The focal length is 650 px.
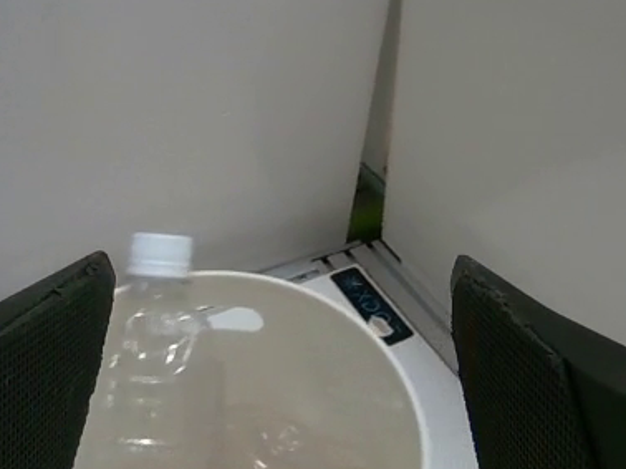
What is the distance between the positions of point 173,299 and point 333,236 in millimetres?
455

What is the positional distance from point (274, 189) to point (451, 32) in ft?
0.819

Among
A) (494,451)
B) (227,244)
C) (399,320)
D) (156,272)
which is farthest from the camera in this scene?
(227,244)

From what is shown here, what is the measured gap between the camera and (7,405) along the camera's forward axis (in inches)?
3.94

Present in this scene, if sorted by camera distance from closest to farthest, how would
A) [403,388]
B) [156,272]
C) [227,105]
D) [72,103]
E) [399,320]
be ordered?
[403,388], [156,272], [72,103], [227,105], [399,320]

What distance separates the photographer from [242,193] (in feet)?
2.194

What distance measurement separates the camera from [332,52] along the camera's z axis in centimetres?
60.7

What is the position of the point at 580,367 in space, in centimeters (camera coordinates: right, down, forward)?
(3.5, 1.7, 8.5)

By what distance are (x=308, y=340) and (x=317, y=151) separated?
1.213ft

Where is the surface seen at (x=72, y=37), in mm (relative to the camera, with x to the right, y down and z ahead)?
(-184, -151, 485)

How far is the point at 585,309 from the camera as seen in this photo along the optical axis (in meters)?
0.496

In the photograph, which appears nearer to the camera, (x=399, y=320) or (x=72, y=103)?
(x=72, y=103)

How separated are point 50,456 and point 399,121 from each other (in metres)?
0.568

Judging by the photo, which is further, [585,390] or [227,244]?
[227,244]

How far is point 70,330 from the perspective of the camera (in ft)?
0.410

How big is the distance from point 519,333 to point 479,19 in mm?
449

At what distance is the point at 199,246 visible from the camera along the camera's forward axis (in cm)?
68.7

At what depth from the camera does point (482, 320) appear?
0.122 metres

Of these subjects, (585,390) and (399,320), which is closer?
(585,390)

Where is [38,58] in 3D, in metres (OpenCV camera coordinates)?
(-0.209, -0.134, 0.484)

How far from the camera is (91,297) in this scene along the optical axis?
5.35 inches

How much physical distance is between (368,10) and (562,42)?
0.701 ft

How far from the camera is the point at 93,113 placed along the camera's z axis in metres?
0.534
